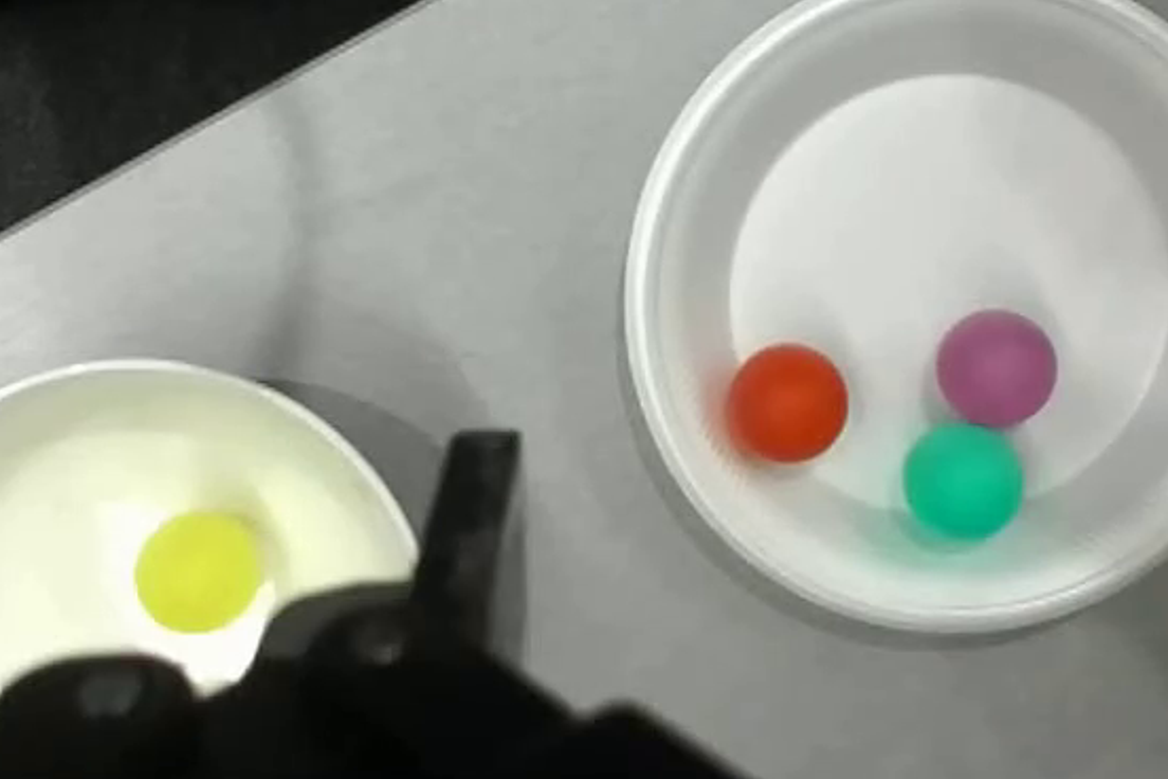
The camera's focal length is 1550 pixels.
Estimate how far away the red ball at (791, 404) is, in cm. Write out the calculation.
Actual span ≈ 4.2 cm
Edge pixels: (724, 404), (847, 404)
Apparent span = 847 - 724 = 123 px
Depth = focal length × actual span / apparent span = 1550 × 4.2 / 123 = 52.9 cm
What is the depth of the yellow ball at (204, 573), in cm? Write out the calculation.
Actual span ≈ 4.0 cm
Edge pixels: (134, 573), (263, 573)
Apparent span = 263 - 134 = 129 px
Depth = focal length × actual span / apparent span = 1550 × 4.0 / 129 = 48.1 cm
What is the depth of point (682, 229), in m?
0.53
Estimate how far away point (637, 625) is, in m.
0.55
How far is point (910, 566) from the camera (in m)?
0.53
